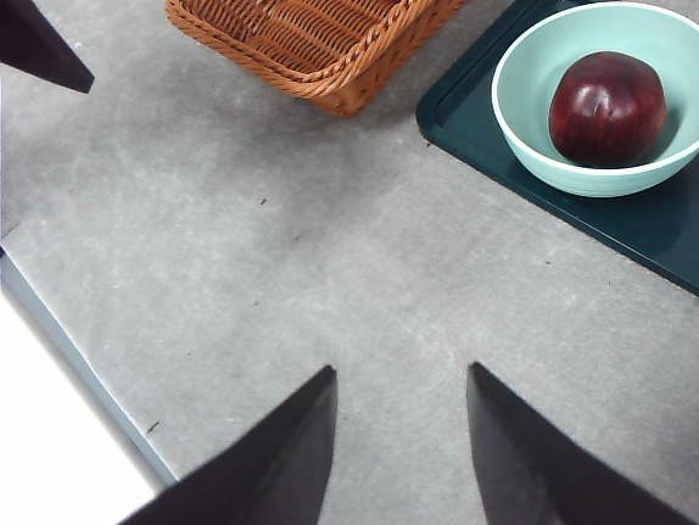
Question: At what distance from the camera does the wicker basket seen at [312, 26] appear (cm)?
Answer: 44.8

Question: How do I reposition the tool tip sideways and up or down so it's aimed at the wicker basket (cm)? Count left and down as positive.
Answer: (7.1, -8.0)

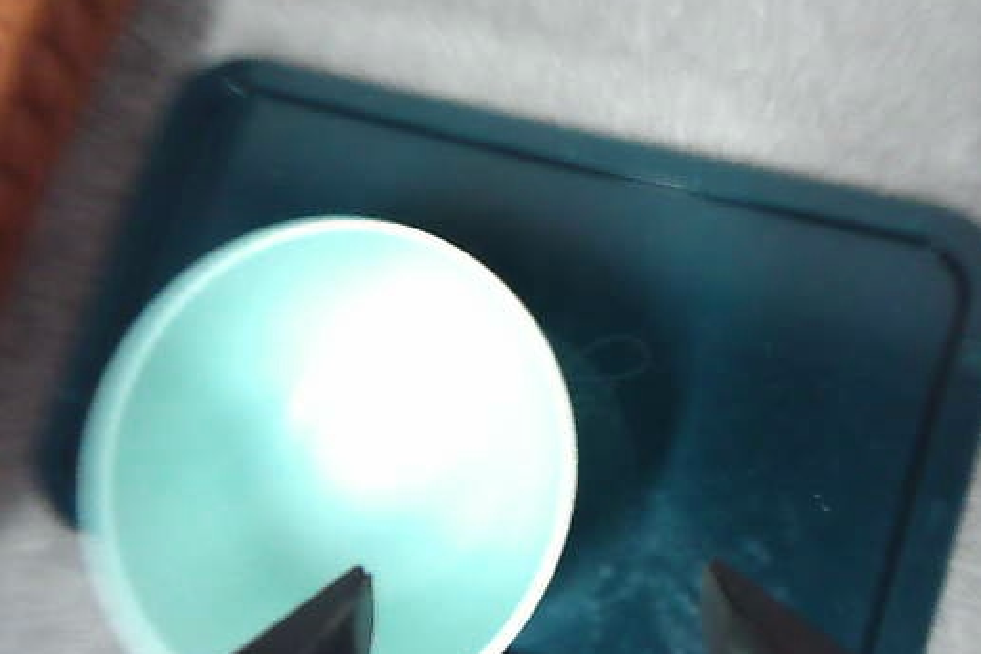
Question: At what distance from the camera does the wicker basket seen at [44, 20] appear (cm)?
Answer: 25.8

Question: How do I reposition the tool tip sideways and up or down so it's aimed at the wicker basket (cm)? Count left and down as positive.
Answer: (14.7, -8.1)

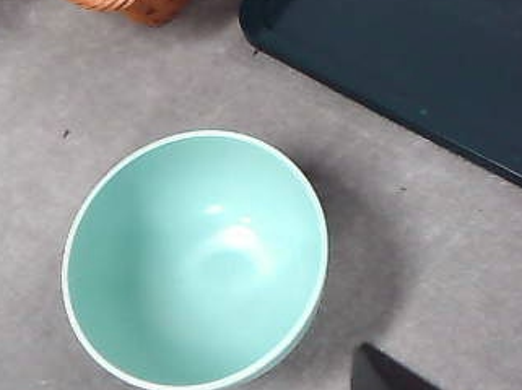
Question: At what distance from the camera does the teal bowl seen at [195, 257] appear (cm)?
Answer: 37.1

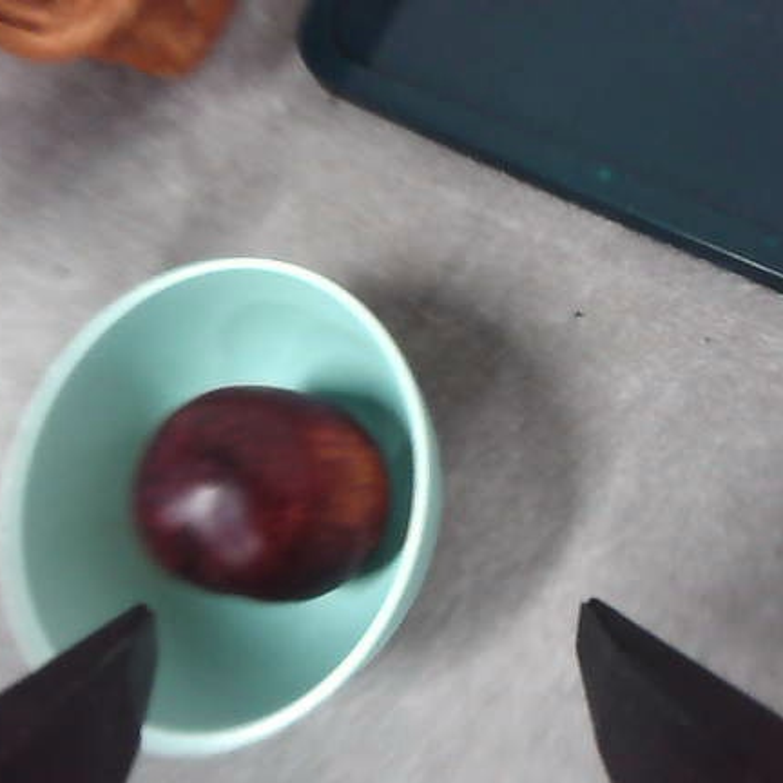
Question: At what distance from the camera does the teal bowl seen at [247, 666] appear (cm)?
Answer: 22.3

